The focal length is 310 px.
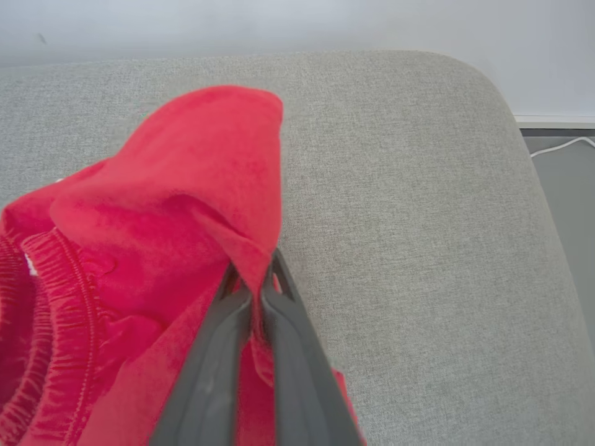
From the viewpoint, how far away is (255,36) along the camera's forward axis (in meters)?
0.32

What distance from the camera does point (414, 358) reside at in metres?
0.19

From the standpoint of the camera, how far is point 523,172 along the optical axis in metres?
0.27

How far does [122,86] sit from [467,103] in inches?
11.37

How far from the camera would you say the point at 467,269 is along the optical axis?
8.71 inches

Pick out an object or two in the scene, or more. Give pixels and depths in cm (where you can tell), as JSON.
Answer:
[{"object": "red garment", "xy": [162, 210]}, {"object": "grey cushion", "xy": [416, 185], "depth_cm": 23.4}]

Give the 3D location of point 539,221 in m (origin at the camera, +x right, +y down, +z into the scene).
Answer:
(0.189, -0.001, 0.253)

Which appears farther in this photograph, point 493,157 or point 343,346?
point 493,157

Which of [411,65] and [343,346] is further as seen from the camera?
[411,65]

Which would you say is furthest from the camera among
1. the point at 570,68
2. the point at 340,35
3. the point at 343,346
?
the point at 570,68

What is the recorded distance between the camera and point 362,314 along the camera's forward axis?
19.5cm

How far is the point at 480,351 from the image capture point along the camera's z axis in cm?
20.6

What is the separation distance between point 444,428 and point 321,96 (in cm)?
24.2

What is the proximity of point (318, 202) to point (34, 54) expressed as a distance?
1.189ft

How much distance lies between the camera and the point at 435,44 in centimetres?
36.7

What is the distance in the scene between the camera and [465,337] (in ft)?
0.68

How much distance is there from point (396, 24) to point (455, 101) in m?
0.13

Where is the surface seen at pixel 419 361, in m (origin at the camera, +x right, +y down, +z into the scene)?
(0.075, 0.086, 0.195)
